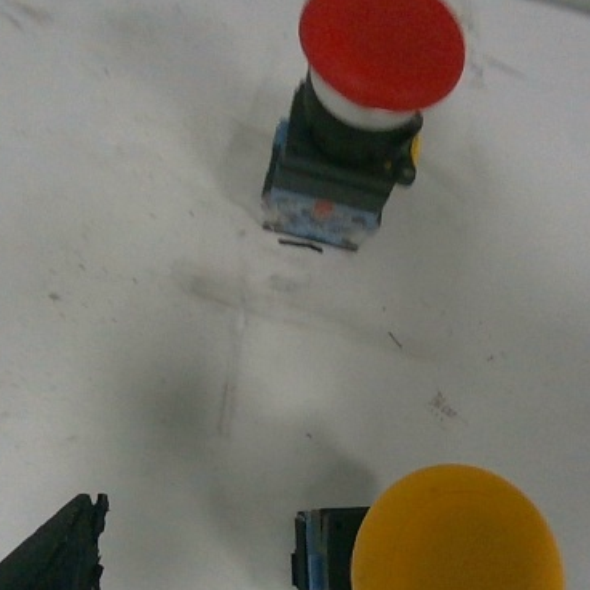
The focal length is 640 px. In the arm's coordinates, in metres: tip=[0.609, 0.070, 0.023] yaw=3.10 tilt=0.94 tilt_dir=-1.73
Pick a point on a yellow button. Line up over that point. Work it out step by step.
Yellow button: at (459, 577)
Where the gripper would land: (264, 552)
Error right in the image ≈ 0.023 m
Error up in the image ≈ -0.011 m
Image right, in the arm's axes = (cos(yaw), sin(yaw)) = (cos(3.10), sin(3.10)) = (-0.999, 0.042)
Image up, in the arm's axes = (-sin(yaw), cos(yaw)) = (-0.042, -0.999)
Move = error right × image right + error up × image up = 0.023 × (-0.999, 0.042) + (-0.011) × (-0.042, -0.999) = (-0.023, 0.012) m
Target = tip + move = (0.609, 0.070) + (-0.023, 0.012) = (0.586, 0.082) m
Distance to move = √((-0.023)² + 0.012²) = 0.026 m
Lined up to begin with (within 0.02 m)? 0.026 ≥ 0.02, so no
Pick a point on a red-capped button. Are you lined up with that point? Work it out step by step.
Red-capped button: at (380, 39)
Where the gripper would land: (264, 552)
Error right in the image ≈ 0.013 m
Error up in the image ≈ 0.103 m
Image right, in the arm's axes = (cos(yaw), sin(yaw)) = (cos(3.10), sin(3.10)) = (-0.999, 0.042)
Image up, in the arm's axes = (-sin(yaw), cos(yaw)) = (-0.042, -0.999)
Move = error right × image right + error up × image up = 0.013 × (-0.999, 0.042) + 0.103 × (-0.042, -0.999) = (-0.017, -0.102) m
Target = tip + move = (0.609, 0.070) + (-0.017, -0.102) = (0.592, -0.032) m
Distance to move = √((-0.017)² + (-0.102)²) = 0.103 m
Lined up (within 0.02 m)? 0.103 ≥ 0.02, so no
